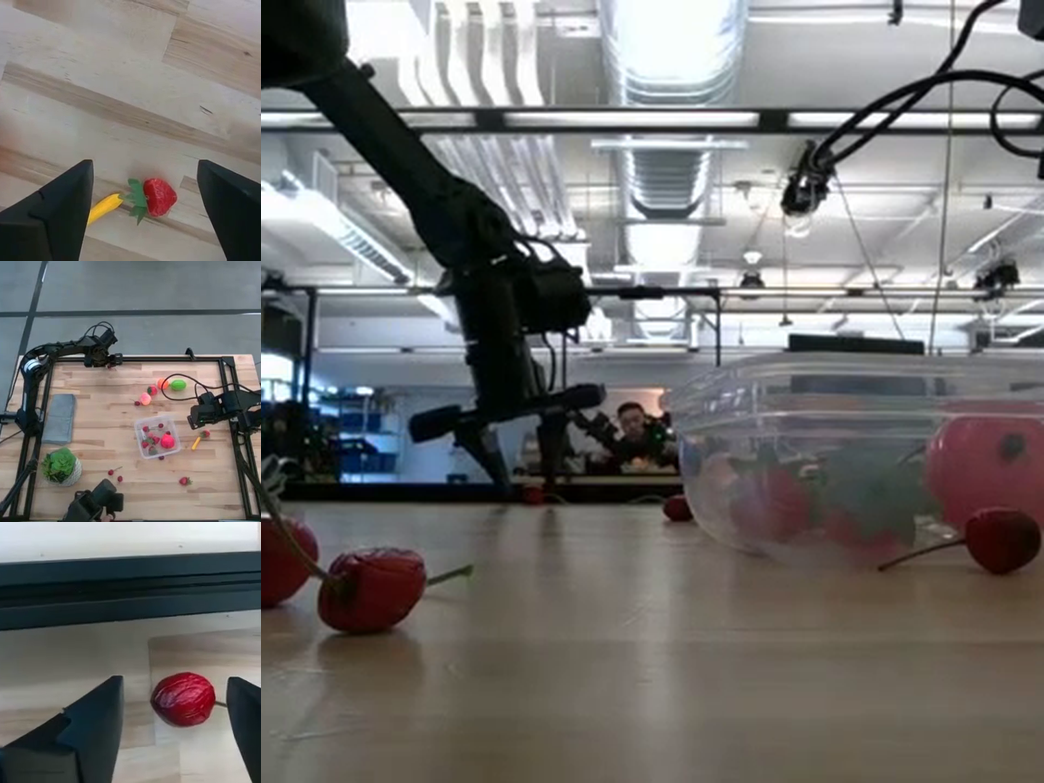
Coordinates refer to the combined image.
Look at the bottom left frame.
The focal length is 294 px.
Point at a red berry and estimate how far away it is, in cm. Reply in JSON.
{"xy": [184, 699], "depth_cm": 10.5}
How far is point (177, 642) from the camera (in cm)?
11.6
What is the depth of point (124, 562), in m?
0.091
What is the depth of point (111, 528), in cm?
10.1
